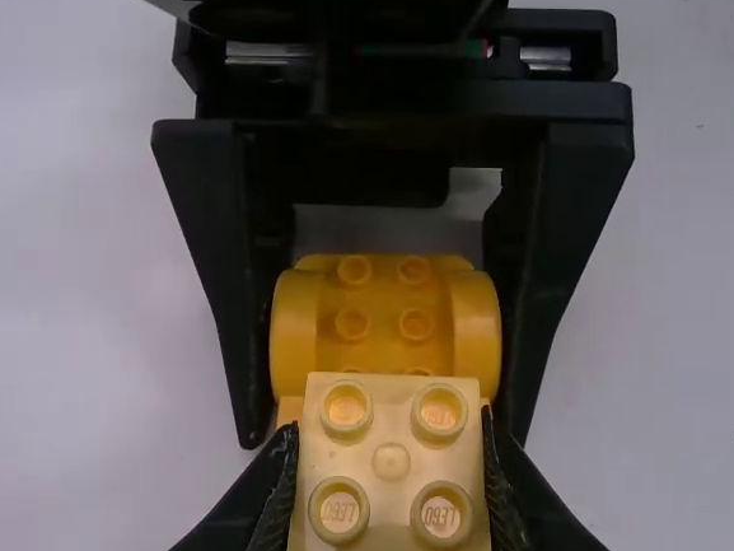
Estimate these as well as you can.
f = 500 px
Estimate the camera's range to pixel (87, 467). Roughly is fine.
I'd estimate 13 centimeters.

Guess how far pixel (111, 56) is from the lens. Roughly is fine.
Somewhere near 22 centimeters.

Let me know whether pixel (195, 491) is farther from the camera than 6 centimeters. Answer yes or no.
yes

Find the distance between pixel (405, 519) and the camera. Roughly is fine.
About 6 centimeters from the camera.

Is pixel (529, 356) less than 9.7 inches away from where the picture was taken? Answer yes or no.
yes

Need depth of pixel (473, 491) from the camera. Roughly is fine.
Pixel (473, 491) sits about 8 centimeters away.

